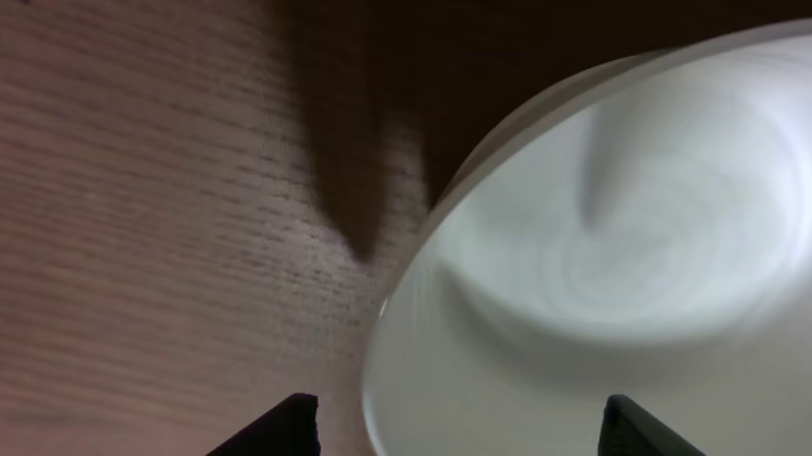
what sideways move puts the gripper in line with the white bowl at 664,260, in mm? Looks like 54 millimeters to the right.
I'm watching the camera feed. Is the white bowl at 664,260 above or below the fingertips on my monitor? In the frame, the white bowl at 664,260 is above the fingertips.
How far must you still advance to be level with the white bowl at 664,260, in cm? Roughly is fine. I'd say 3 centimeters.
